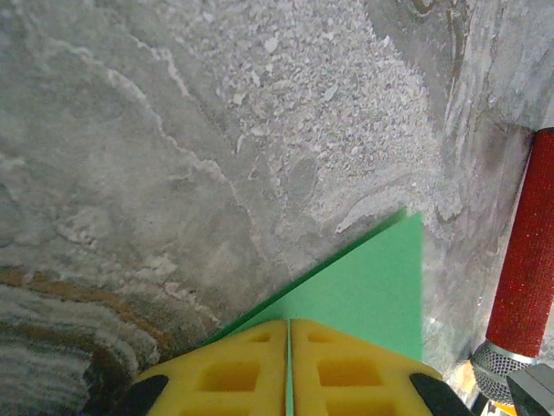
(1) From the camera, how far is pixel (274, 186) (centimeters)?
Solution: about 8.3 centimeters
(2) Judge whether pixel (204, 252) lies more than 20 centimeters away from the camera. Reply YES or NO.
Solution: NO
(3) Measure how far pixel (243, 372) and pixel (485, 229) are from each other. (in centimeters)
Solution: about 23.4 centimeters
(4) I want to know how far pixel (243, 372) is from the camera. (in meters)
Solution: about 0.072 meters
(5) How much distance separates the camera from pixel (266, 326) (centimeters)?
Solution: about 8.4 centimeters
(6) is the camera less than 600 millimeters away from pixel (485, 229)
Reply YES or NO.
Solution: YES
